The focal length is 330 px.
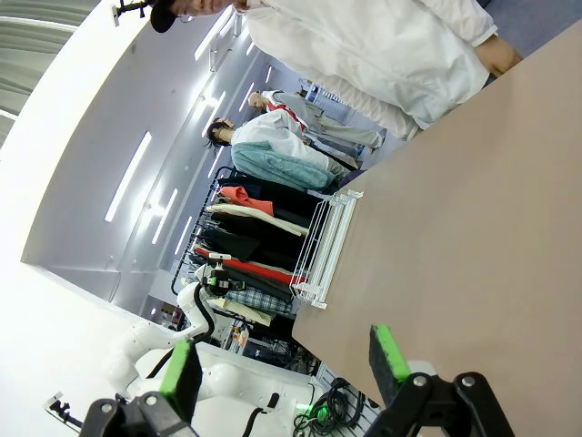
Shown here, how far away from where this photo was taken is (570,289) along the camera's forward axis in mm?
274

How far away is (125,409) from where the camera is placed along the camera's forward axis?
99 millimetres

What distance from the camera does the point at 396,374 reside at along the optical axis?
0.368 ft
